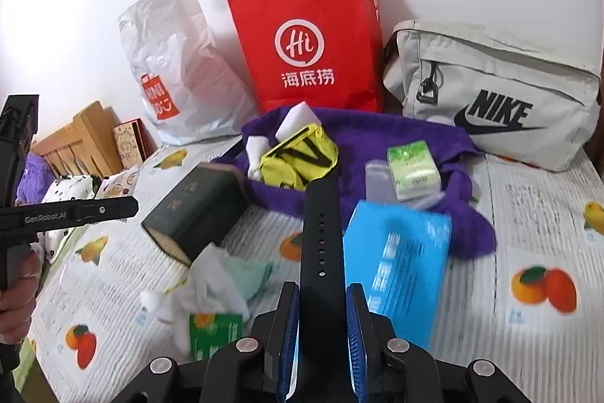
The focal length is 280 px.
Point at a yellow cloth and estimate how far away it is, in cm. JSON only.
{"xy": [305, 158], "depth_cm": 35.9}
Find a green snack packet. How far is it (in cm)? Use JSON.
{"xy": [414, 173], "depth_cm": 30.9}
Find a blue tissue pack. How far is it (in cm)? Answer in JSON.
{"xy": [397, 247], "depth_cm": 21.0}
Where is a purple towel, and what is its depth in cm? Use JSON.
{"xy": [363, 137], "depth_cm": 43.3}
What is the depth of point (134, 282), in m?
0.305
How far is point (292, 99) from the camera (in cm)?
48.0
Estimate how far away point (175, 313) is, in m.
0.246
